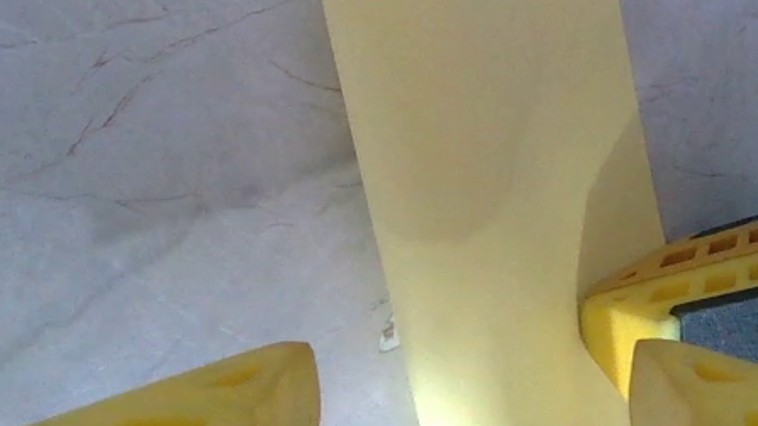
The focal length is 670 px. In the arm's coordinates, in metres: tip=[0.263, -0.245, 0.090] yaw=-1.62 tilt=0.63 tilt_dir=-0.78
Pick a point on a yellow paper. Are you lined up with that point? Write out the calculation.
Yellow paper: at (482, 50)
Going straight down, the gripper lands at: (336, 275)
Offset right in the image ≈ 0.036 m
Offset up in the image ≈ 0.055 m
Image right, in the arm's axes = (cos(yaw), sin(yaw)) = (cos(-1.62), sin(-1.62)) = (-0.049, -0.999)
Image up, in the arm's axes = (-sin(yaw), cos(yaw)) = (0.999, -0.049)
Move = offset right × image right + offset up × image up = 0.036 × (-0.049, -0.999) + 0.055 × (0.999, -0.049) = (0.053, -0.039) m
Target = tip + move = (0.263, -0.245) + (0.053, -0.039) = (0.316, -0.284) m
Length of the move = √(0.053² + (-0.039)²) = 0.066 m
Lined up (within 0.02 m)? 0.066 ≥ 0.02, so no
